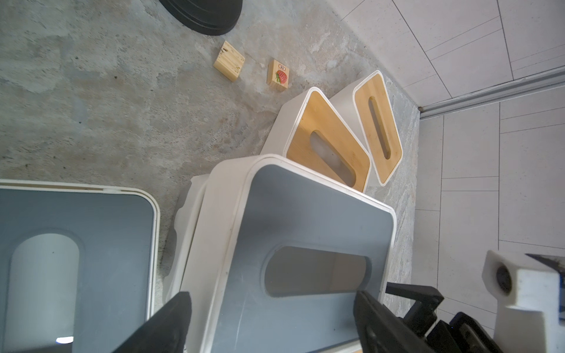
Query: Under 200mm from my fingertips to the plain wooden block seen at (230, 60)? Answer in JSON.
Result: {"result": false}
